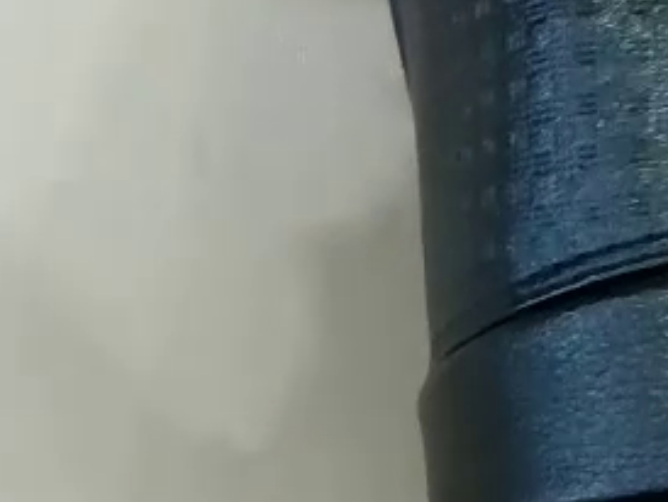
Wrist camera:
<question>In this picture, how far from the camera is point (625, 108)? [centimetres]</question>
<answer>roughly 9.6 centimetres</answer>
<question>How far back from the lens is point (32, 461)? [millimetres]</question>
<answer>roughly 188 millimetres</answer>
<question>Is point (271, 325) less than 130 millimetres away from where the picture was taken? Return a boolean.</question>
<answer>false</answer>
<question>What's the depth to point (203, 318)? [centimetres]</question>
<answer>roughly 17.6 centimetres</answer>
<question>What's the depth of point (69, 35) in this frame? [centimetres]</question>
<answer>roughly 16.1 centimetres</answer>
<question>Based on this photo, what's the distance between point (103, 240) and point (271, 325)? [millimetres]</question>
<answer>roughly 38 millimetres</answer>
